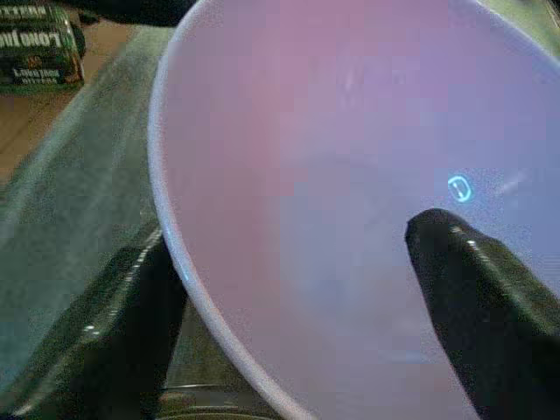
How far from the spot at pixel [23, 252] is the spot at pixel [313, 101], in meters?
0.117 meters
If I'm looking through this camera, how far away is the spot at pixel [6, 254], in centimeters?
10.8 centimeters
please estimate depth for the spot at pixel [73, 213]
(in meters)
0.120 meters
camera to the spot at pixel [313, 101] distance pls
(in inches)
5.8 inches
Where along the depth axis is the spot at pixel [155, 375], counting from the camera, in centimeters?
7.3 centimeters
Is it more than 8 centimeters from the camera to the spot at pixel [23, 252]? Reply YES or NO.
YES
